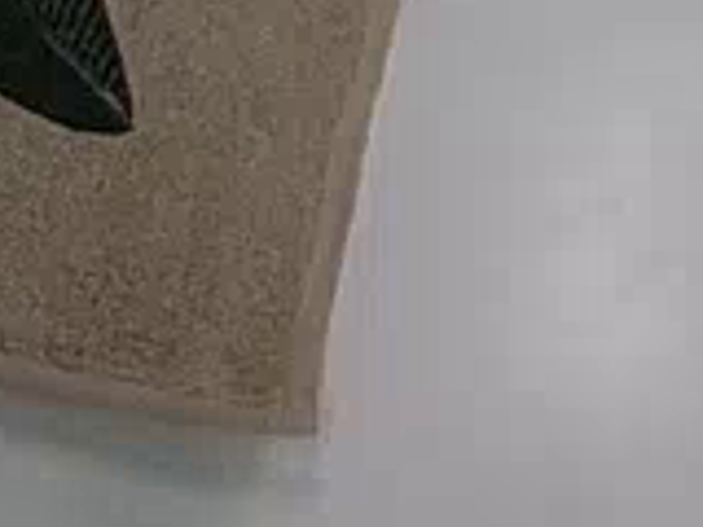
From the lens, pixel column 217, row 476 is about 9.7in away.
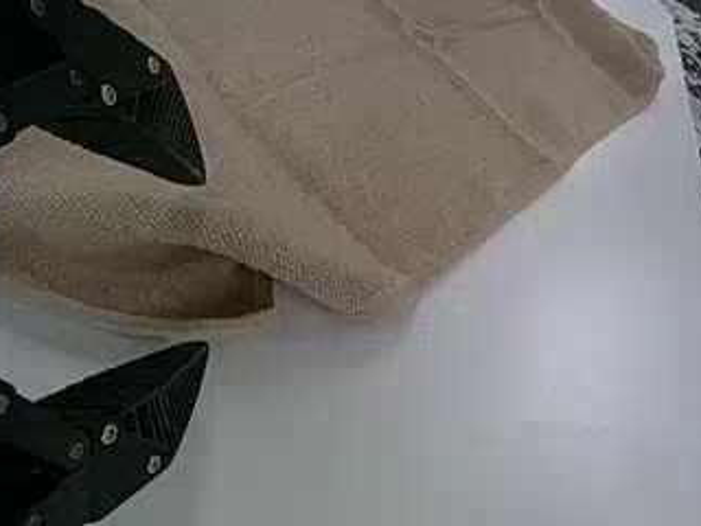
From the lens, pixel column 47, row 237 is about 8.0in away.
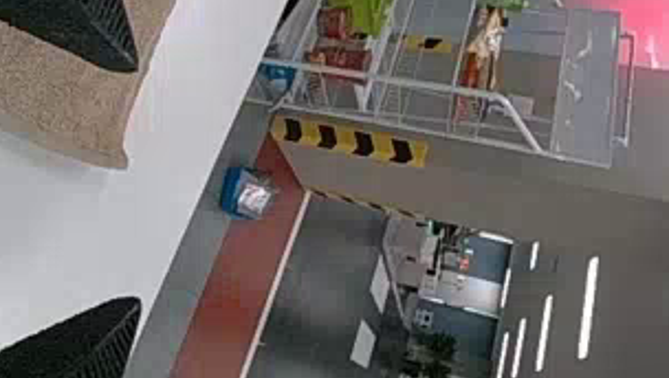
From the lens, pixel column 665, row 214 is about 80.5in away.
